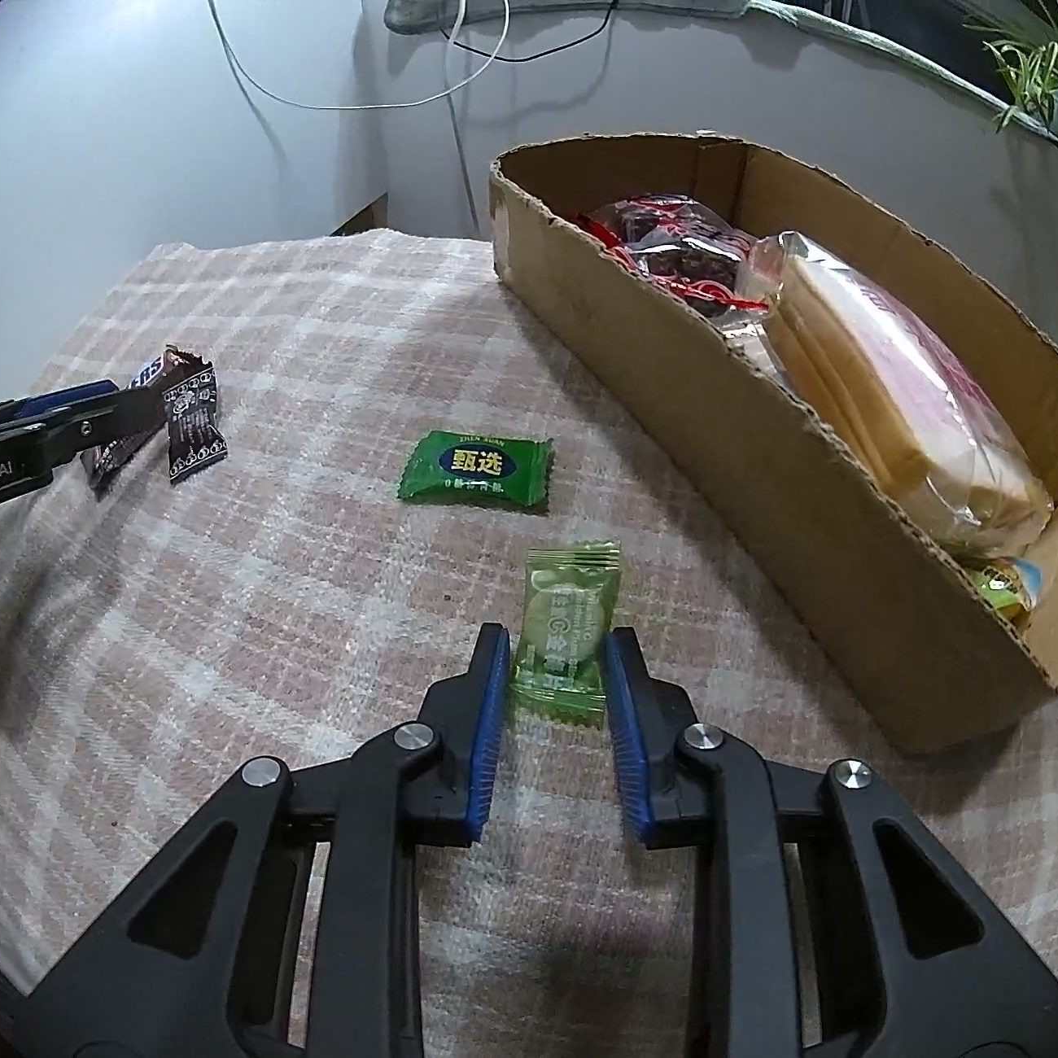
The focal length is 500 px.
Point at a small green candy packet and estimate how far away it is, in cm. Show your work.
Position in the image: (473, 468)
Endpoints: (407, 464), (547, 473)
Size in the image = sqrt((547 - 407)^2 + (473 - 464)^2) = 140 px
Physical size ≈ 4.4 cm
Depth = focal length * physical size / size in the image = 500 * 4.4 / 140 = 15.7 cm
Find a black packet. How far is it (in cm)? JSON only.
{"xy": [197, 442], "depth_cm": 15.8}
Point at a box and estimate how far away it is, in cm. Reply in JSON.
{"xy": [938, 670], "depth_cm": 8.0}
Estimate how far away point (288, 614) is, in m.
0.129
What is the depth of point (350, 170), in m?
0.501
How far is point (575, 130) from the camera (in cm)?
47.3
